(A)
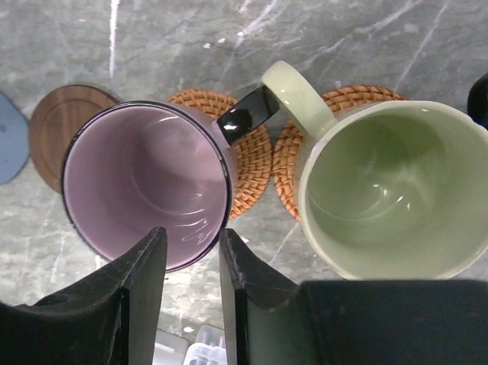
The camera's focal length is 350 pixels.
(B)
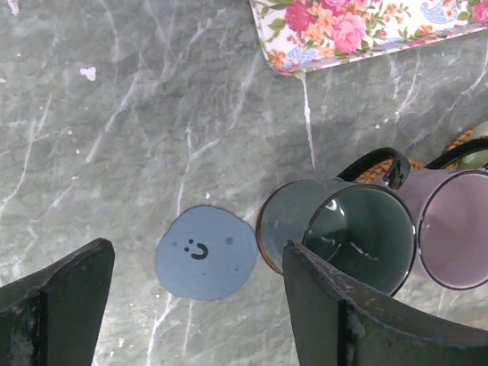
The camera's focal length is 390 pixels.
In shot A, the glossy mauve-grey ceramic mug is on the left.
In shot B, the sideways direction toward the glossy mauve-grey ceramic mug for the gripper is right.
